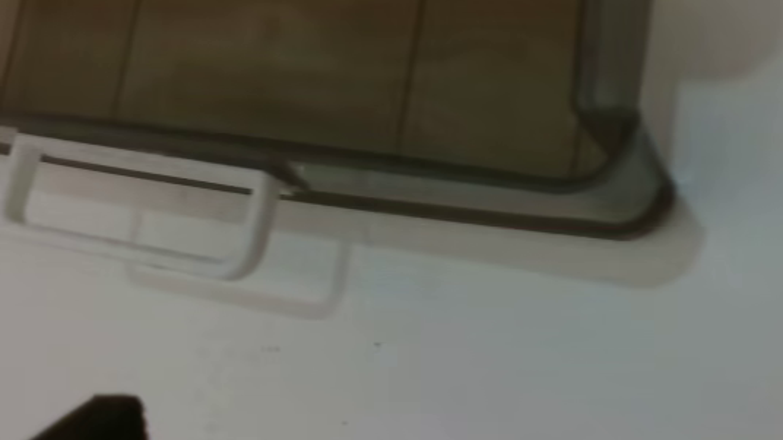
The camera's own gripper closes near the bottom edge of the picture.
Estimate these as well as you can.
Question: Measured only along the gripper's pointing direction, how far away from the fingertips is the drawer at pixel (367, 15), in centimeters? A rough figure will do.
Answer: about 25 centimeters

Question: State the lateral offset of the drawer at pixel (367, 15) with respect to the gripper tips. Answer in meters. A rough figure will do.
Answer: 0.04 meters left

